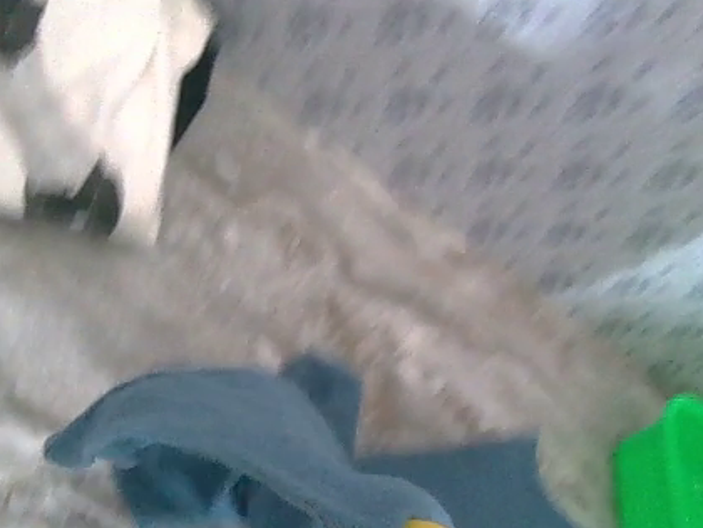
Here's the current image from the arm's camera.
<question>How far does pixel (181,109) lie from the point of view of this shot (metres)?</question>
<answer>0.575</answer>
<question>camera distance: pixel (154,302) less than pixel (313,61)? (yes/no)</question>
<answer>Yes.</answer>
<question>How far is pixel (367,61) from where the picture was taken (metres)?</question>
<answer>0.613</answer>
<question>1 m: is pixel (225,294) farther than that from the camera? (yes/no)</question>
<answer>No.</answer>
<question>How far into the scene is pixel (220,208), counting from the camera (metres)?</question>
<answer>0.588</answer>
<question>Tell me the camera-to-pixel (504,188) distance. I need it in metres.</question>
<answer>0.689</answer>
